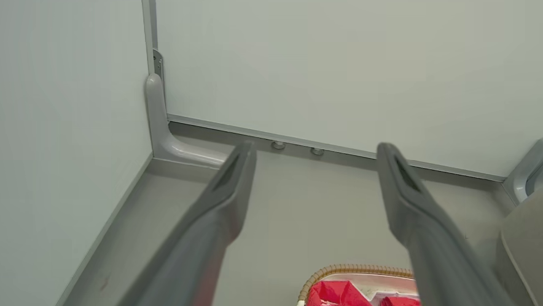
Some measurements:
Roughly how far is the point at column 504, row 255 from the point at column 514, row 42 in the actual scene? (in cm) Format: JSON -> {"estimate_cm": 43.6}
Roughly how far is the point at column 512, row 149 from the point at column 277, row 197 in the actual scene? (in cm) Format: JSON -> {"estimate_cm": 62.9}
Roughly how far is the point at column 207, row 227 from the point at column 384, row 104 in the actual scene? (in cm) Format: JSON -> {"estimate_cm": 66.4}
